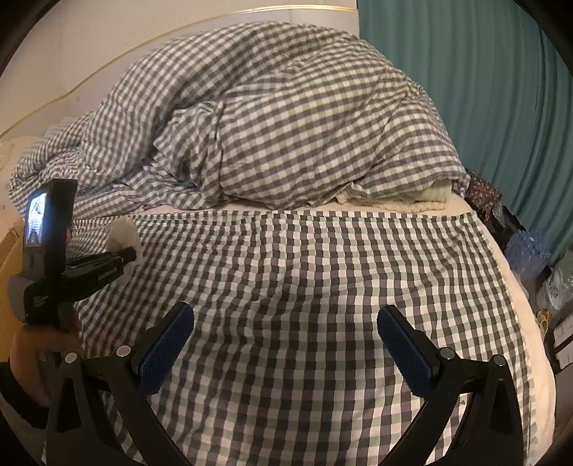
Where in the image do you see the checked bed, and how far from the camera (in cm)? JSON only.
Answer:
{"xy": [304, 280], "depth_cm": 25.3}

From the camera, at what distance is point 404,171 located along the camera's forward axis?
0.282 metres

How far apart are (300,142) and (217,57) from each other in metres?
0.200

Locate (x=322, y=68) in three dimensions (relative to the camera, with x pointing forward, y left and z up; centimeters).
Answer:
(25.8, -5.4, 26.1)

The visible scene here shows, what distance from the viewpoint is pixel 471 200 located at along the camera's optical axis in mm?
1164

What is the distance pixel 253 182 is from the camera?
29.9 cm

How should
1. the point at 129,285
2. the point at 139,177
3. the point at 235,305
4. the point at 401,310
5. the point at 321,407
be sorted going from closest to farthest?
1. the point at 321,407
2. the point at 401,310
3. the point at 235,305
4. the point at 129,285
5. the point at 139,177

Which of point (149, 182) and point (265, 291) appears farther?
point (149, 182)

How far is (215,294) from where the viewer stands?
0.250 metres

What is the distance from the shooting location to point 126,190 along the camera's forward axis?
1.227 ft

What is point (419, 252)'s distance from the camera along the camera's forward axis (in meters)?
0.260

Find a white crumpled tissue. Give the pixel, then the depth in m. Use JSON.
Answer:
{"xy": [124, 233], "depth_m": 0.226}

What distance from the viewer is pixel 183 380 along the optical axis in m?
0.173

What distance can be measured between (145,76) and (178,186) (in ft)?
0.768

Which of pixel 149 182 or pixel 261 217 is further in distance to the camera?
pixel 149 182

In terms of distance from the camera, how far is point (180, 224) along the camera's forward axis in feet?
1.157

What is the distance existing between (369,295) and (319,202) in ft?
0.578

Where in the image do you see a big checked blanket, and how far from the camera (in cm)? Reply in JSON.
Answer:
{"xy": [287, 118], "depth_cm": 25.9}

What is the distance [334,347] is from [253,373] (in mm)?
80

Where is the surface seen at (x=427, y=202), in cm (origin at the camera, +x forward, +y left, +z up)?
(32.3, -24.2, 6.6)
